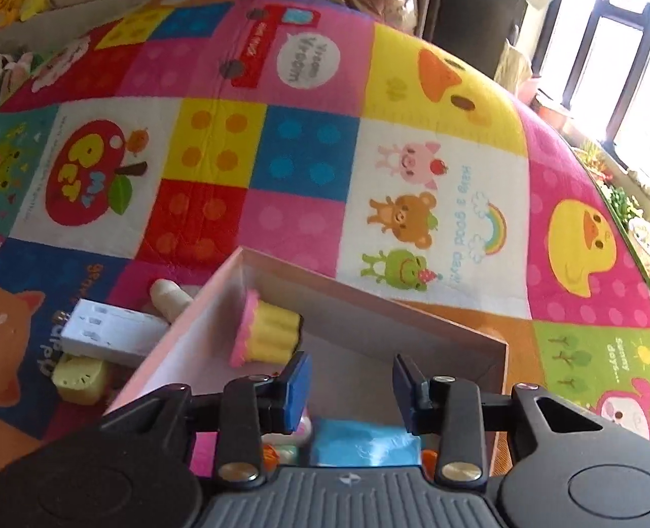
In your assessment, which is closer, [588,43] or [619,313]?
[619,313]

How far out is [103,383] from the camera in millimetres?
221

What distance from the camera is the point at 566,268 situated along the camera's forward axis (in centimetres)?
37.1

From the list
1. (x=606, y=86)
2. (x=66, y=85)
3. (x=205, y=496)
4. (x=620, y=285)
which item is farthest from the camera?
(x=606, y=86)

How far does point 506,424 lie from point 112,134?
0.464 metres

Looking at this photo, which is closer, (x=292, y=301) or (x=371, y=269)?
(x=292, y=301)

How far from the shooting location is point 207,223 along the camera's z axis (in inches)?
14.36

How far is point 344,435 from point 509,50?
4.432 ft

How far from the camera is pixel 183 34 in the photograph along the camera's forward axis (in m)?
0.409

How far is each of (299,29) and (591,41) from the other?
292.9 cm

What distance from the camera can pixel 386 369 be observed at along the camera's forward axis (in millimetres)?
279

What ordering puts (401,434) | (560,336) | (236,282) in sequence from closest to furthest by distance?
(401,434) → (236,282) → (560,336)

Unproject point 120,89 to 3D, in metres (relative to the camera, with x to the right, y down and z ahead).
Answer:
(-0.259, -0.219, 0.390)

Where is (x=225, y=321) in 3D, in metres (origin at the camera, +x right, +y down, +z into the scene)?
(-0.072, 0.041, 0.267)

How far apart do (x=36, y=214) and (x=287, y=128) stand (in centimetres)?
32.1

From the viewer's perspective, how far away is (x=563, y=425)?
70mm

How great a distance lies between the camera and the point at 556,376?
298 mm

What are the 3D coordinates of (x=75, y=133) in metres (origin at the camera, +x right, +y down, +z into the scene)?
(-0.317, -0.165, 0.382)

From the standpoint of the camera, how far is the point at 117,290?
311 mm

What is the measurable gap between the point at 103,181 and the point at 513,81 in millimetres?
1301

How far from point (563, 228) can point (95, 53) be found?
26.50 inches

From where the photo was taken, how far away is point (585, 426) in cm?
6.5

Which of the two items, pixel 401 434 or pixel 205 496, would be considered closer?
pixel 205 496
